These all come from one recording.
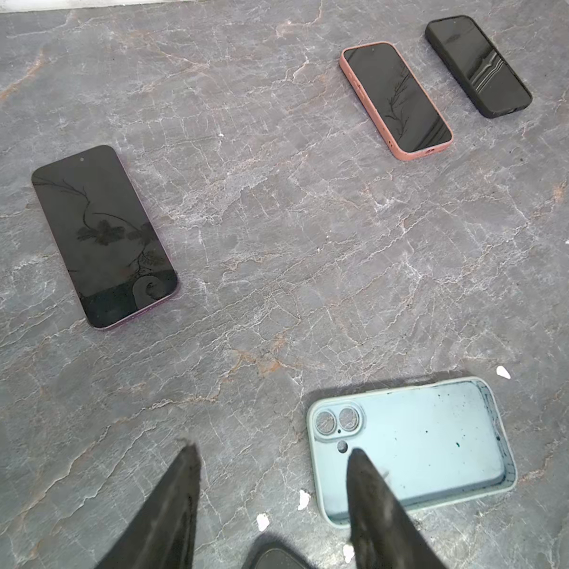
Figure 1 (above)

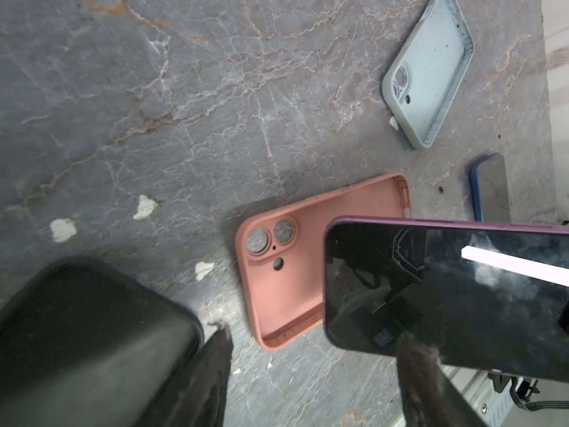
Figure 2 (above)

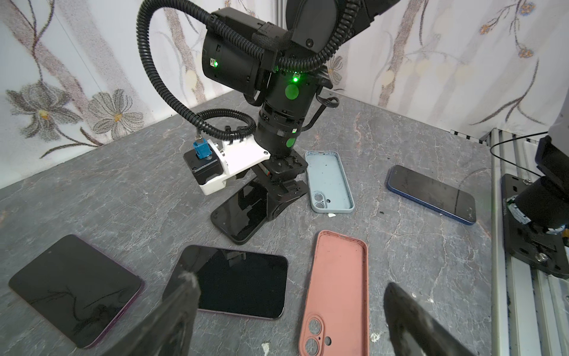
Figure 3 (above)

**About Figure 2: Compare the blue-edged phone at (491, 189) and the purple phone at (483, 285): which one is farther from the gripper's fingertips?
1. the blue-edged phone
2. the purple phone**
1

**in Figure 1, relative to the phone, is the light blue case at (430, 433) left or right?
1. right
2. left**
1

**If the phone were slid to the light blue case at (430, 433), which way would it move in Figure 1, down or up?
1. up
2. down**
2

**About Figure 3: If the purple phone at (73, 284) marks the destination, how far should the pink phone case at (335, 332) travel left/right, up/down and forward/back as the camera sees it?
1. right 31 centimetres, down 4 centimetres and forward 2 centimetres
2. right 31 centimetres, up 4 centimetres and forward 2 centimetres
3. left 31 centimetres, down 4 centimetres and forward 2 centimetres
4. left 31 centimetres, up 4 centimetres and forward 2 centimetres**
4

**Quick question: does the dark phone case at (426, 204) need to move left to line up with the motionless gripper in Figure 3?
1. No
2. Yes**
2

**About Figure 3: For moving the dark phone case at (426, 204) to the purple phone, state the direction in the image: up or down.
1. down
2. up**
1

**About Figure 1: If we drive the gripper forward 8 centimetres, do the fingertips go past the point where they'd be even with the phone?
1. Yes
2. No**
2

